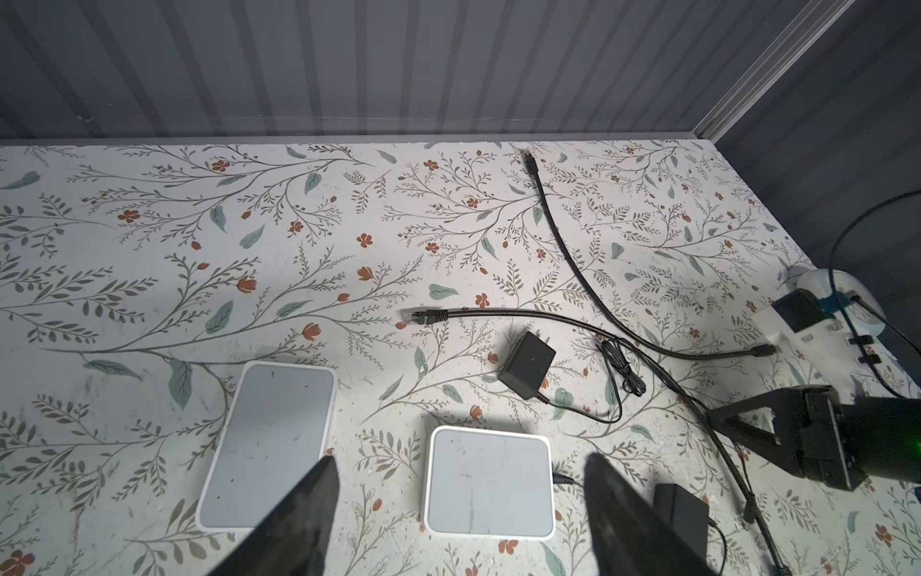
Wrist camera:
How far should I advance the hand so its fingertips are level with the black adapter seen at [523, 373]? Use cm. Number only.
17.2
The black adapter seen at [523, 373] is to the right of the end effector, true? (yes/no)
yes
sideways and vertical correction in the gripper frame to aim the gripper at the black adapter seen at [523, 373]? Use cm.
6.1 to the right / 11.2 down
